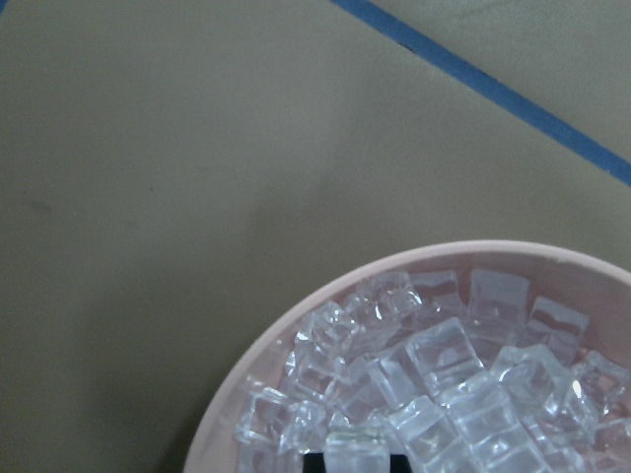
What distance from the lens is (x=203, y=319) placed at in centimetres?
24.3

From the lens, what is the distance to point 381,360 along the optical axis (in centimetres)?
19.3

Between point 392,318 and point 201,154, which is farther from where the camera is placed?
point 201,154

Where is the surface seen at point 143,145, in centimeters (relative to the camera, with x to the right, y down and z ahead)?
(-9.0, -4.7, 23.7)

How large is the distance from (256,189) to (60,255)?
0.110 metres

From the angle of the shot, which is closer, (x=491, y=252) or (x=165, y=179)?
(x=491, y=252)

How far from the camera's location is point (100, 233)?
24.0 cm

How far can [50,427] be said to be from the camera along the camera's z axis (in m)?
0.247

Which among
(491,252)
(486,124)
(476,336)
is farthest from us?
(486,124)

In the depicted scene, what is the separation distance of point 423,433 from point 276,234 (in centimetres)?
11.7

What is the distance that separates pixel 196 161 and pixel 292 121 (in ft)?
0.176

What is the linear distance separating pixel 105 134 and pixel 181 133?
0.040m

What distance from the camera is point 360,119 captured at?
235 millimetres

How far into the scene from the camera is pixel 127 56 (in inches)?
9.18

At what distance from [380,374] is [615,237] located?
150mm

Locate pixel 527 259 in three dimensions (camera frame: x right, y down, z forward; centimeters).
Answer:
(7.0, 0.8, 15.2)

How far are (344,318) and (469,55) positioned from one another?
148 mm

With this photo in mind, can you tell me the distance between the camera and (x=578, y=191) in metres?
0.236

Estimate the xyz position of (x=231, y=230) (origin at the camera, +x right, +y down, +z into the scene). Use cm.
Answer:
(-4.5, -0.3, 23.9)

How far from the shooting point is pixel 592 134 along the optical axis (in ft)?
0.768

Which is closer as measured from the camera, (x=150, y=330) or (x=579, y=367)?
(x=579, y=367)

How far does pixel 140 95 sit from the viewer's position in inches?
9.24

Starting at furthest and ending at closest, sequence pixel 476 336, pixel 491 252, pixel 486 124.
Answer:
1. pixel 486 124
2. pixel 476 336
3. pixel 491 252
